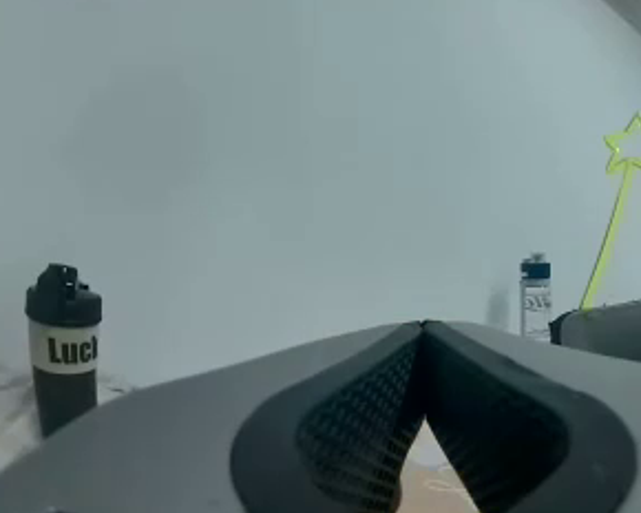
What distance separates the spot at x=235, y=78 from the camera? Answer: about 59 cm
For this image, determine the depth of the spot at x=314, y=195. Answer: about 64 cm
closer to camera: the spot at x=513, y=235 or the spot at x=211, y=45? Answer: the spot at x=211, y=45
Tell me how far into the scene the spot at x=410, y=204 sits, measured from the camera. Answer: about 70 cm
How far off is the spot at x=436, y=204 from whoever took this picture? Answer: about 71 cm
